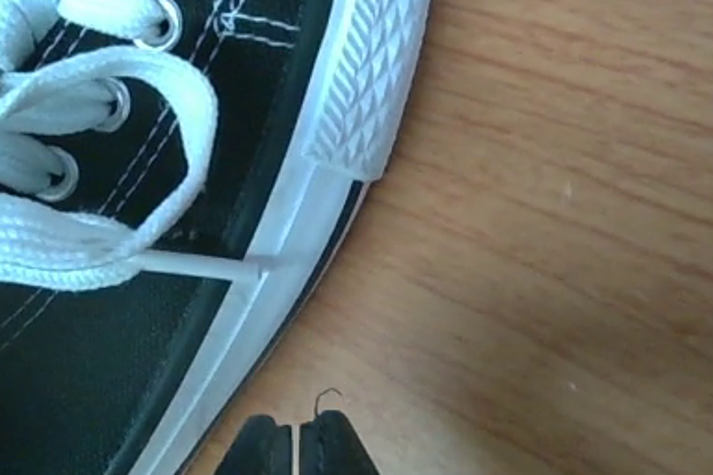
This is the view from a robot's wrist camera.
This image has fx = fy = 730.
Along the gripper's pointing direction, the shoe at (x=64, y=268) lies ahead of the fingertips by 0.3 inches.
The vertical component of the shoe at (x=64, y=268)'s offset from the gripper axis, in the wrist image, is 0.9 inches up.
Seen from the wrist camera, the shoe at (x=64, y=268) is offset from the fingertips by 1.2 inches to the left.
